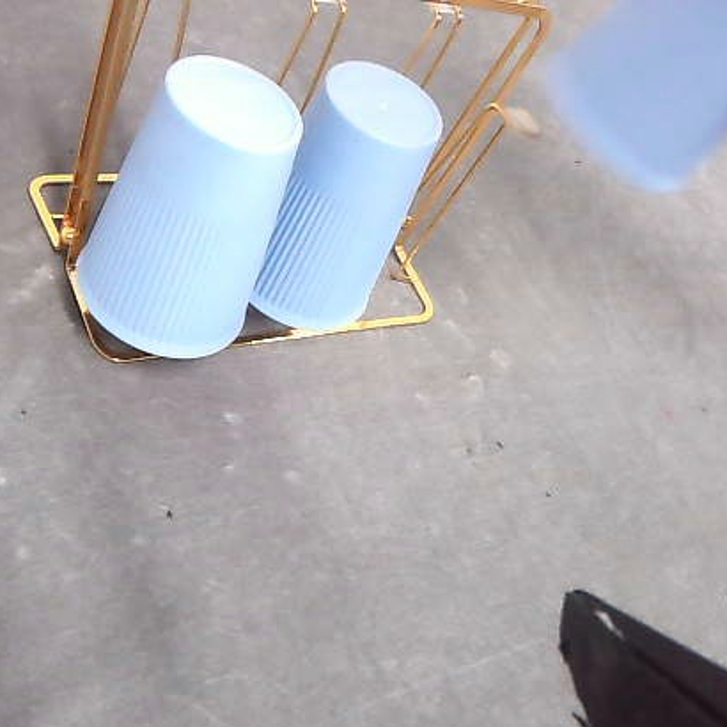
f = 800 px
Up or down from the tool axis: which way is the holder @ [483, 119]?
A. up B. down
A
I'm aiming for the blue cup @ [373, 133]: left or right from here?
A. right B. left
A
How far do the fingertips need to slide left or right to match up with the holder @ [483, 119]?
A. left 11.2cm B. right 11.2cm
B
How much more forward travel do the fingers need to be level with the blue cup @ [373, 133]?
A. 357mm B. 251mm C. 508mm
B
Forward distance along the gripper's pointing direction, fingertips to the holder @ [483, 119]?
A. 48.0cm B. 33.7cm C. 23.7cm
B
